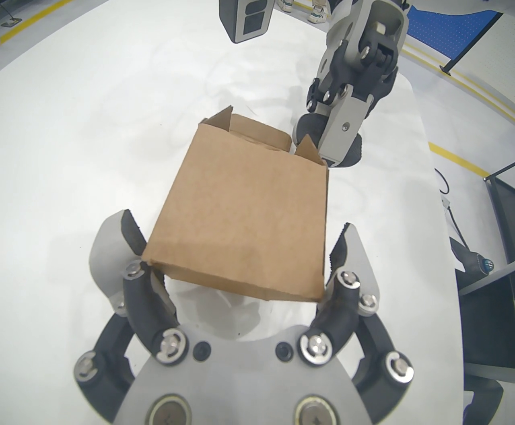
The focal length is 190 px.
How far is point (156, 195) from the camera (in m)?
0.17
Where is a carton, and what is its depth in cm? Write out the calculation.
Location: (245, 210)
Edges: (174, 181), (325, 243)
Apparent size = √((325 − 174)² + (243 − 181)²) = 163 px
Real size ≈ 8.3 cm
Depth = focal length × real size ÷ apparent size = 190 × 8.3 ÷ 163 = 9.7 cm
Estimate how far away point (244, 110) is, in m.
0.24
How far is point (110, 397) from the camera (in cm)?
5.4
